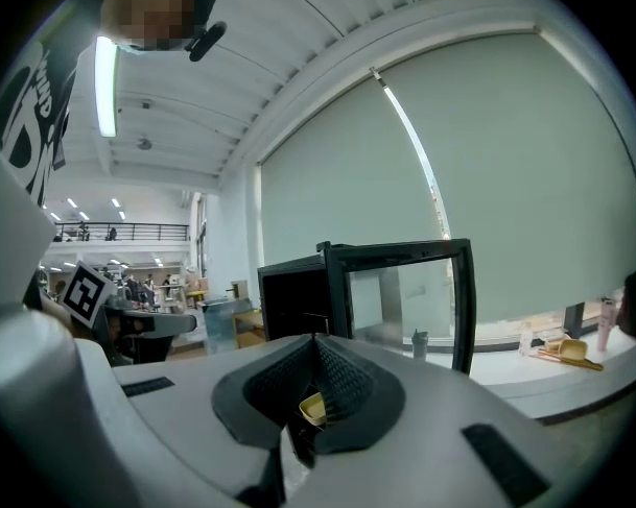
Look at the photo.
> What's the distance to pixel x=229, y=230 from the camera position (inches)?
About 85.1in.
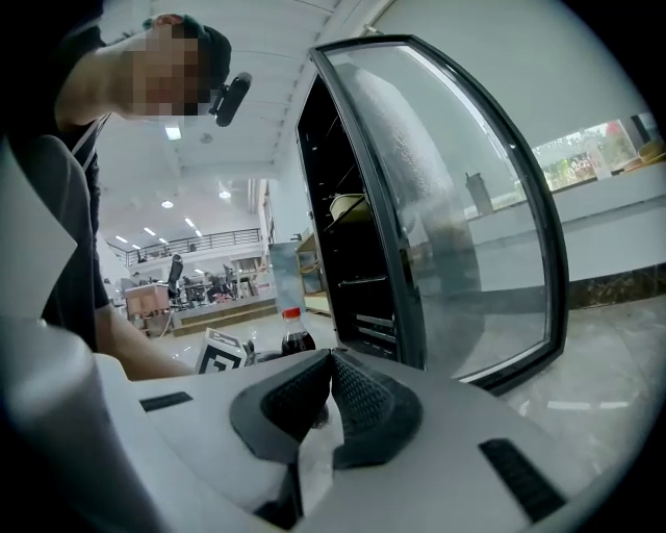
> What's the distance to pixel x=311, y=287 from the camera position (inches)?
About 69.7in.
